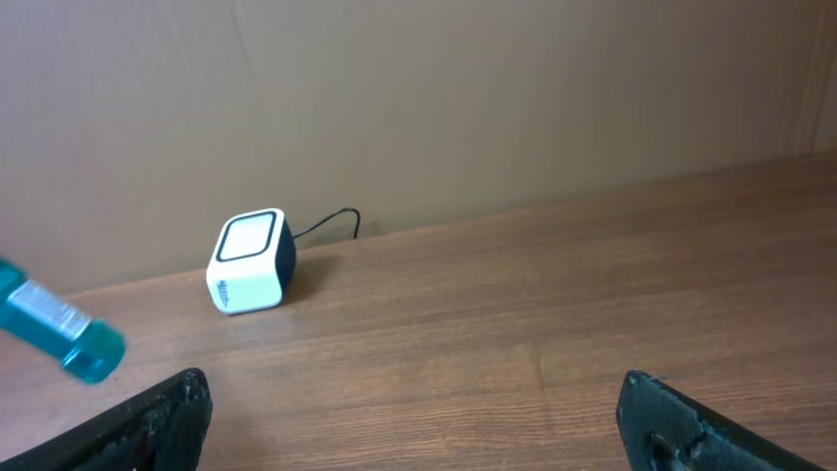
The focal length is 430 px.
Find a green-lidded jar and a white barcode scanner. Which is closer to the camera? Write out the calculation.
Green-lidded jar: at (76, 339), depth ≈ 31.7 cm
White barcode scanner: at (254, 257), depth ≈ 50.9 cm
Comparison: 31.7 < 50.9
Closer: green-lidded jar
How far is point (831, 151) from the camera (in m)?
0.576
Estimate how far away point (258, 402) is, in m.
0.375
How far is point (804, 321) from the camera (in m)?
0.324
